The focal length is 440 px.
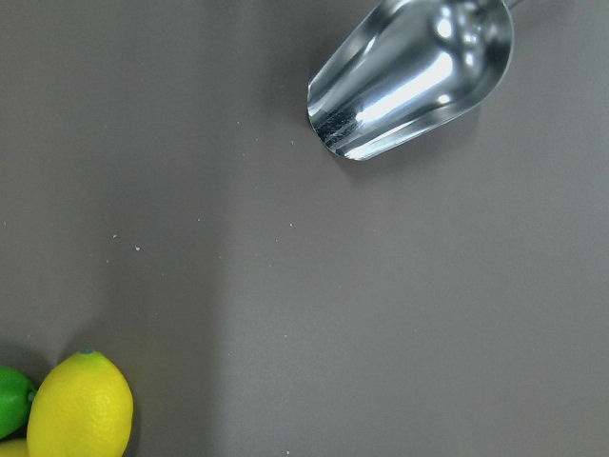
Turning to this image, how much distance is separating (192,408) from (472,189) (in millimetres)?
276

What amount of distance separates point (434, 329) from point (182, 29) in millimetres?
300

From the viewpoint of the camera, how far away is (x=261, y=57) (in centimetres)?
33.1

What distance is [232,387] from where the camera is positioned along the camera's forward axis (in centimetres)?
34.3

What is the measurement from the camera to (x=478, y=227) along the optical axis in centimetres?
34.3

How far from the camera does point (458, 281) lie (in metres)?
0.345

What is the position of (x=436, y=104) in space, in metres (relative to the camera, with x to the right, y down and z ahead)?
(0.092, -0.087, 0.311)

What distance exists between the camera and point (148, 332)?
1.109ft

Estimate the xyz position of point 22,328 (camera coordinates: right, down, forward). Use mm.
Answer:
(-216, 78, 334)

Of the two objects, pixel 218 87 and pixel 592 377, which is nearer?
pixel 218 87

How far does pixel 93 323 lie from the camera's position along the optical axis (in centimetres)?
33.6

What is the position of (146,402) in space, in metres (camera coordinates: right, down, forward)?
(-0.124, 0.136, 0.341)

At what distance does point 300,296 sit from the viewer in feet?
1.118

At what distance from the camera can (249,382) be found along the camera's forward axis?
0.343 metres

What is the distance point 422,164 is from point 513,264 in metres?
0.107

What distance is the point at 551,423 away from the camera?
0.353 metres

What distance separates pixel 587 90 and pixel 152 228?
1.157ft

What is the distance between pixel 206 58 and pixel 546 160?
272 millimetres

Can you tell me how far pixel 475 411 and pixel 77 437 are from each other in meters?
0.291
